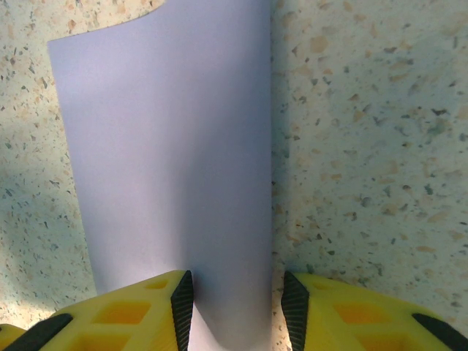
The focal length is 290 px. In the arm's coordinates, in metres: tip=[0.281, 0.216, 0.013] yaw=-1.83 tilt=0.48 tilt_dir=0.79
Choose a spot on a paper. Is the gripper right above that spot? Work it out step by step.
Paper: pixel (163, 91)
Going straight down, the gripper lands at: (244, 278)
Offset right in the image: about -0.028 m
Offset up in the image: about 0.062 m
Image right, in the arm's axes = (cos(yaw), sin(yaw)) = (cos(-1.83), sin(-1.83)) = (-0.256, -0.967)
Image up, in the arm's axes = (-sin(yaw), cos(yaw)) = (0.967, -0.256)
Move = offset right * image right + offset up * image up = -0.028 * (-0.256, -0.967) + 0.062 * (0.967, -0.256) = (0.067, 0.011) m
Goal = tip + move = (0.281, 0.216) + (0.067, 0.011) = (0.348, 0.227) m
Length of the move = sqrt(0.067^2 + 0.011^2) = 0.068 m
Lined up (within 0.02 m)? 0.068 >= 0.02, so no
